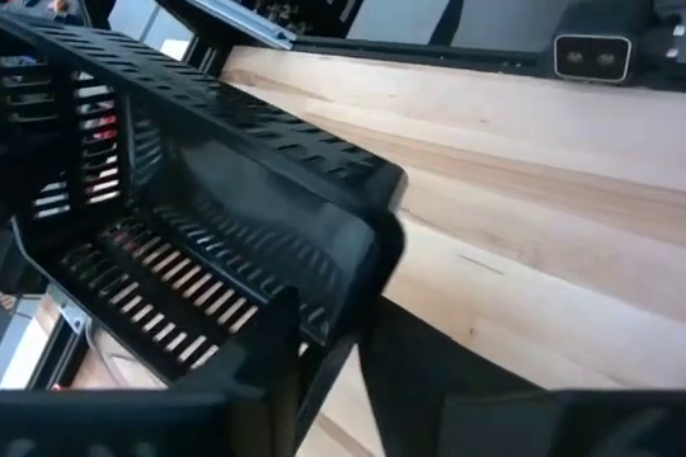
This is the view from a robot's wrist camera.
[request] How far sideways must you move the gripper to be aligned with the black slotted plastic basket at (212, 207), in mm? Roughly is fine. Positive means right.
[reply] -43
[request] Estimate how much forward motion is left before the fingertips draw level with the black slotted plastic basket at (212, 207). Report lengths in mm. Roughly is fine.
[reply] 69
